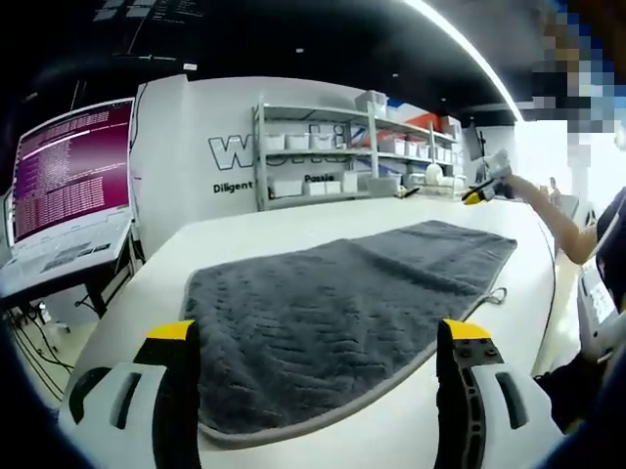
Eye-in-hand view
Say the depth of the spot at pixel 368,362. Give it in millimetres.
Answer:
143 mm or so.
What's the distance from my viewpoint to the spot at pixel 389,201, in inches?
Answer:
It's 47 in away.
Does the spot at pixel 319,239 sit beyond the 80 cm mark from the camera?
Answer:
No.
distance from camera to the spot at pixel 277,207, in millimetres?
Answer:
The camera is 2485 mm from the spot at pixel 277,207.
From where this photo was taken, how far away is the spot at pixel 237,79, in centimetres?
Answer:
Its depth is about 217 cm.
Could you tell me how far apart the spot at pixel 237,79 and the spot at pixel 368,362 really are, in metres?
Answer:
About 3.26 m, straight-line.
